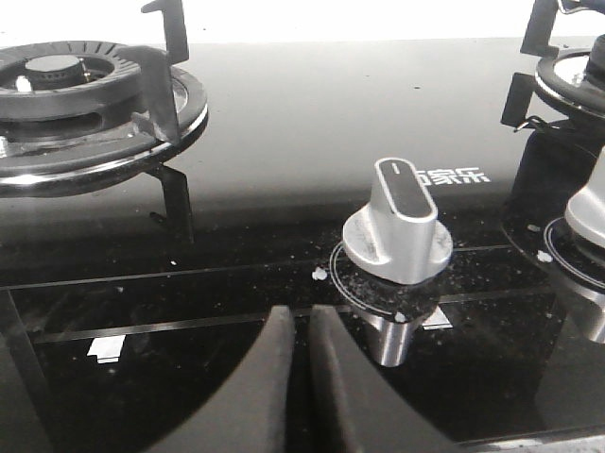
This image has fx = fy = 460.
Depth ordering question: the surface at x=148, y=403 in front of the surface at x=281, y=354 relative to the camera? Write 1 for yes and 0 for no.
0
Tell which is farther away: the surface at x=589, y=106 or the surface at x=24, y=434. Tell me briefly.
The surface at x=589, y=106 is further.
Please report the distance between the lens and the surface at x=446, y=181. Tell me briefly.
Around 248 mm.
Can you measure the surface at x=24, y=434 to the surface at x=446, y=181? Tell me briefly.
Looks like 208 mm.
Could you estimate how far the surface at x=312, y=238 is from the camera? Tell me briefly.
I'd estimate 203 mm.
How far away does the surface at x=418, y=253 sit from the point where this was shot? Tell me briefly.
Maybe 160 mm.
